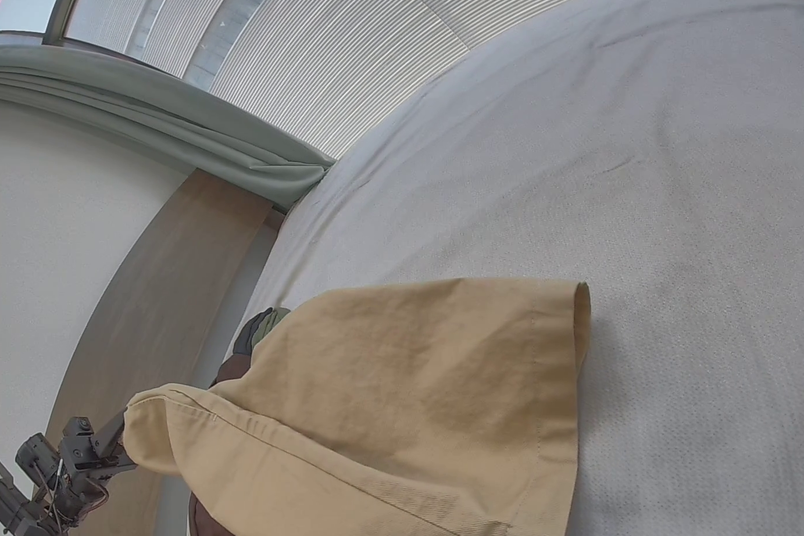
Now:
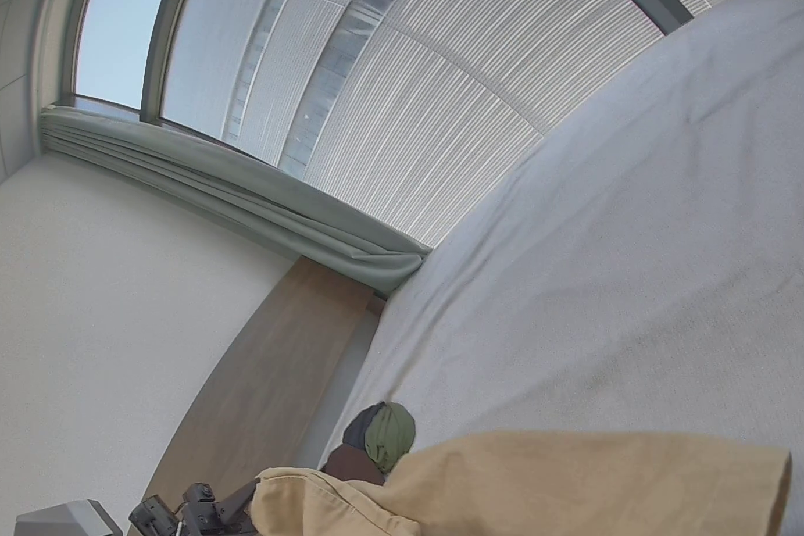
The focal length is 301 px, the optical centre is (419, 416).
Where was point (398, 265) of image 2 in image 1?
[299, 177]
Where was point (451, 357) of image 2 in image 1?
[334, 256]
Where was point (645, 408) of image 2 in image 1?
[481, 269]
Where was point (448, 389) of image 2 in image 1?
[328, 284]
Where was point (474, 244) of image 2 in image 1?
[373, 153]
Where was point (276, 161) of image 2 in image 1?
[182, 72]
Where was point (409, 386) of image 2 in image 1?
[296, 290]
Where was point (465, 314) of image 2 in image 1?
[352, 216]
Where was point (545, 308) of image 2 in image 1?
[417, 201]
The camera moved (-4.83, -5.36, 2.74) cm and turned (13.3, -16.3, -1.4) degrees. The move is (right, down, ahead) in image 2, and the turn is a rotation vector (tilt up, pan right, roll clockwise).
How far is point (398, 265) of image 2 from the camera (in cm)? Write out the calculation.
Match in image 1: (299, 177)
Lens distortion: too large to triangulate
Estimated depth ≈ 118.5 cm
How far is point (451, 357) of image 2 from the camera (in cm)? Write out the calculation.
Match in image 1: (334, 256)
Lens distortion: too large to triangulate
Estimated depth ≈ 49.1 cm
